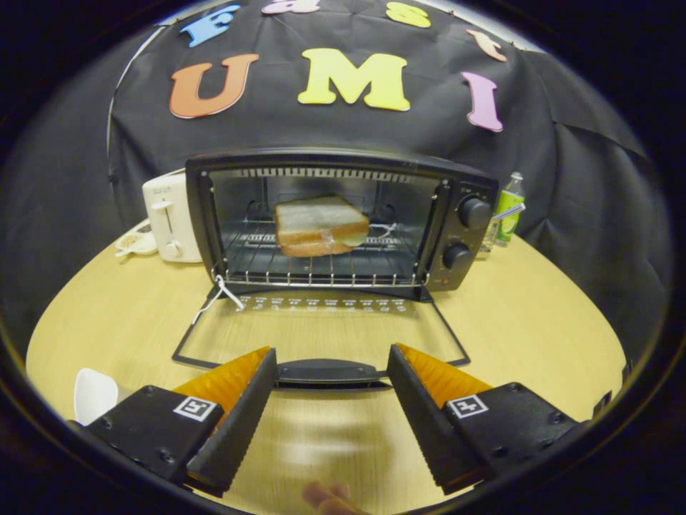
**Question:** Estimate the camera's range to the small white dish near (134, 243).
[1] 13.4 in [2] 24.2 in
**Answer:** 1

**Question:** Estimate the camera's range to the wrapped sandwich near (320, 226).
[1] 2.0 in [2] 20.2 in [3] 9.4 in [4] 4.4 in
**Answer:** 3

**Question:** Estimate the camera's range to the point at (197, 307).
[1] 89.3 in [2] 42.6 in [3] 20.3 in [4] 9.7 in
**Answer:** 4

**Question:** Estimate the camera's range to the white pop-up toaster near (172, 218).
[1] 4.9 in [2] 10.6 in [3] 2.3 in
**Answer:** 2

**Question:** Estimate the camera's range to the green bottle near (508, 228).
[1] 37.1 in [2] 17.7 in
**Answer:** 2

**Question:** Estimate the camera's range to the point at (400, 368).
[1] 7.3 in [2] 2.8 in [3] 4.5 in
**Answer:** 3

